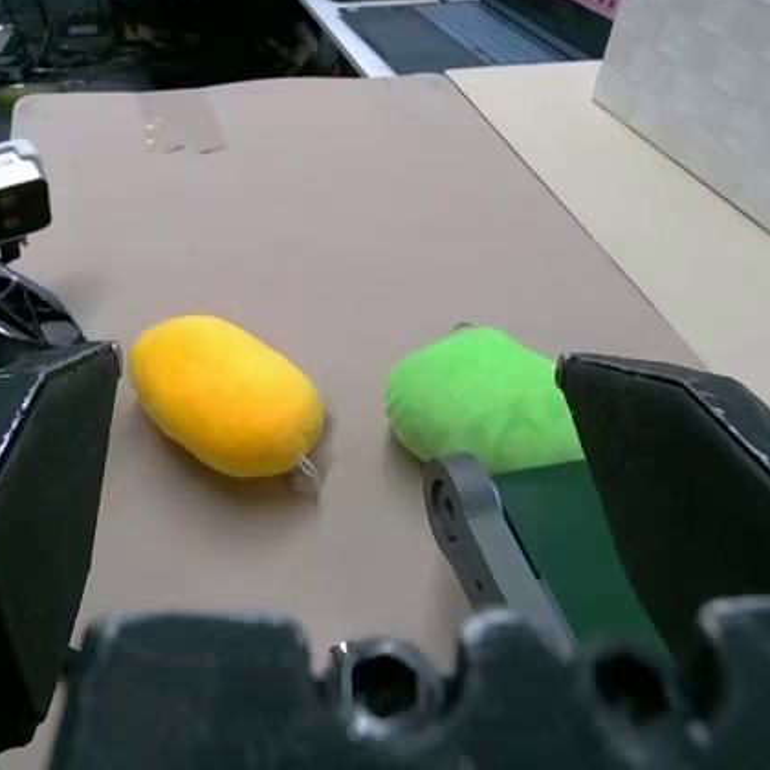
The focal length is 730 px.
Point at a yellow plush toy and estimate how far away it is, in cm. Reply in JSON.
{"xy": [215, 385], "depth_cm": 30.1}
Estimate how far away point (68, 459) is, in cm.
7.8
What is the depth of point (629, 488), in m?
0.086
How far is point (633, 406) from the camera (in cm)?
8.4
